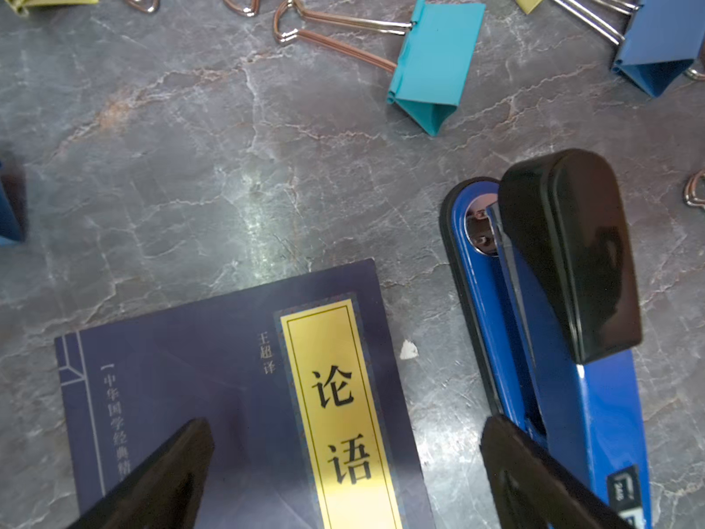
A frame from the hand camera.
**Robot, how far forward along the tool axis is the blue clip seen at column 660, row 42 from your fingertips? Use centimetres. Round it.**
13 cm.

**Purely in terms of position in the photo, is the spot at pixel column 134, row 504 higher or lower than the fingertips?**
Lower.

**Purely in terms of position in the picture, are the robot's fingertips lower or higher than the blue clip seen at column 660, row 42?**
Lower.

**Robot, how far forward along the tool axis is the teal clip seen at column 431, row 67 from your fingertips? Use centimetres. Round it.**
9 cm.

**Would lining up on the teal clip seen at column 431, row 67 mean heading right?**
Yes.

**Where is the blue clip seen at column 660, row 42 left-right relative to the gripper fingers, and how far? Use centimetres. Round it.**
17 cm to the right.

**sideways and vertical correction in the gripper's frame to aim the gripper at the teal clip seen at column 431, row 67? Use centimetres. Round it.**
4 cm to the right and 10 cm up.

